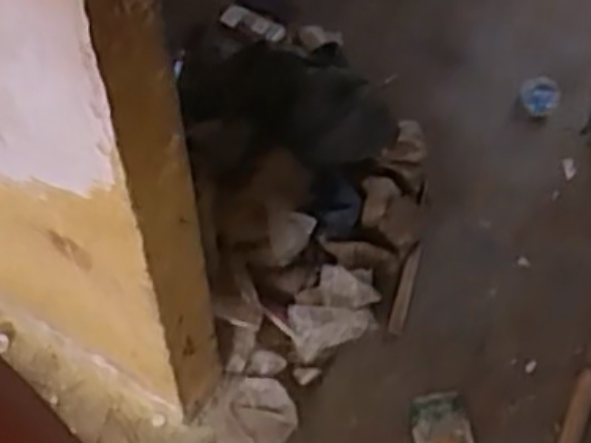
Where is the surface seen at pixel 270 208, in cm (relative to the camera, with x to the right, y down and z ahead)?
(-4.1, -2.0, 156.7)

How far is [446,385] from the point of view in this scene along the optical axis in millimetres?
1581

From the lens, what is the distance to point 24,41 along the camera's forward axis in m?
0.87

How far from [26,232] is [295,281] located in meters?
0.50

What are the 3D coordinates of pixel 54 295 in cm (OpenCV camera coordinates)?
(-34.2, 10.6, 136.7)

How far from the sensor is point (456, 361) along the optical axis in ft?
5.25

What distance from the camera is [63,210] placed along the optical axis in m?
1.15

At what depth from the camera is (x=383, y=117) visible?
5.535ft

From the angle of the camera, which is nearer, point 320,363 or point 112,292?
point 112,292

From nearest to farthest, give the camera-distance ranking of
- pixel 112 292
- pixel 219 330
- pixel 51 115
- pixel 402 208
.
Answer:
pixel 51 115 < pixel 112 292 < pixel 219 330 < pixel 402 208

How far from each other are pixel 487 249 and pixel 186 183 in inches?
30.06

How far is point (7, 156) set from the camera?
110.1cm

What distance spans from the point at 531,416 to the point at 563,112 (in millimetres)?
630

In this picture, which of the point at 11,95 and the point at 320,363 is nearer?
the point at 11,95

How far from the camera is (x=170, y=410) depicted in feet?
4.87

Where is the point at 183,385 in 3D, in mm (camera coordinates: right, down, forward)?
(-170, 249, 1452)

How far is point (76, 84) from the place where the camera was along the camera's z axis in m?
0.89

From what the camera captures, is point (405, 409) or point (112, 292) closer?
point (112, 292)

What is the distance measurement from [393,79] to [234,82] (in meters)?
0.39

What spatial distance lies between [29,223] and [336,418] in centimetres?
59.5

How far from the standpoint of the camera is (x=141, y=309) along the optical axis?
1.25m

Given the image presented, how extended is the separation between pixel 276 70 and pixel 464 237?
45.9 centimetres

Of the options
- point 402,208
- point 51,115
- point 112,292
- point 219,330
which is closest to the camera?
point 51,115
